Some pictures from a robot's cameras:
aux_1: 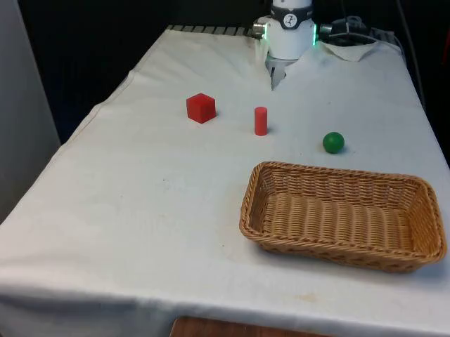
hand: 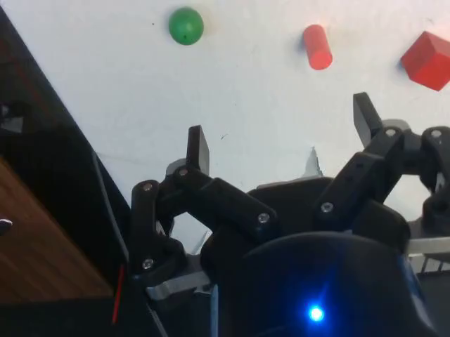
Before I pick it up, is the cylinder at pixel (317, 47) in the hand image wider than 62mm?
no
